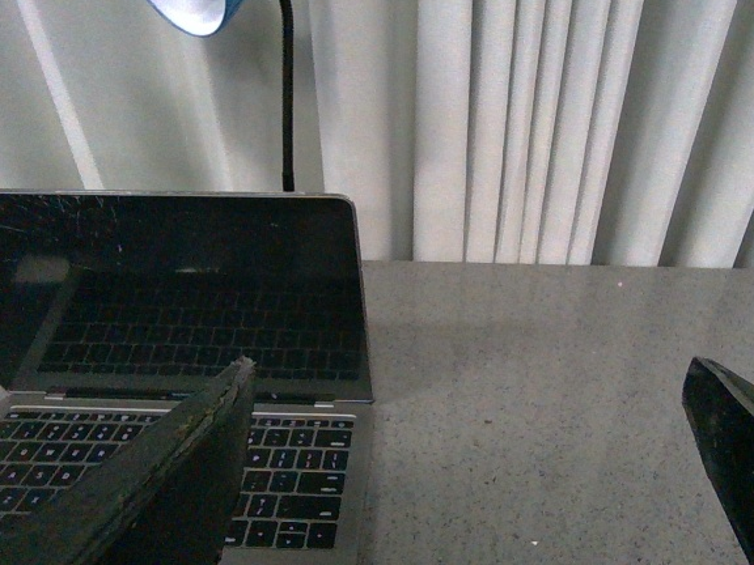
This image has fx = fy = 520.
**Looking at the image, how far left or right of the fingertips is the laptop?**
0.203 m left

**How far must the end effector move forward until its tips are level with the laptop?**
approximately 0.219 m

